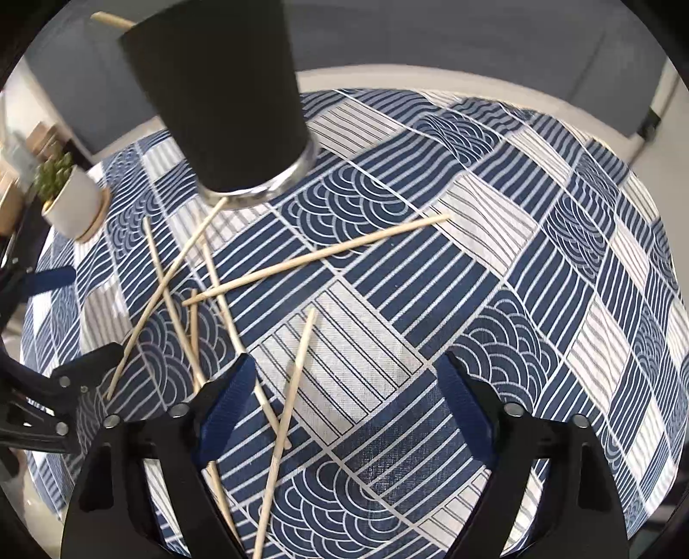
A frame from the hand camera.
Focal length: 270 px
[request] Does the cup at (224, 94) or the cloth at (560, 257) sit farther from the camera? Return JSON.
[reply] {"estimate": "cloth"}
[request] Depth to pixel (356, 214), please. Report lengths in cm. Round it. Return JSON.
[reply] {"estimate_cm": 18}
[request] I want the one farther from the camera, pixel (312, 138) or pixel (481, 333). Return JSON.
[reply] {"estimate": "pixel (312, 138)"}
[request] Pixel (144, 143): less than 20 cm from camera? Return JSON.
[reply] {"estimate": false}
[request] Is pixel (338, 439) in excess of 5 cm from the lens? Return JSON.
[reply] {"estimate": true}
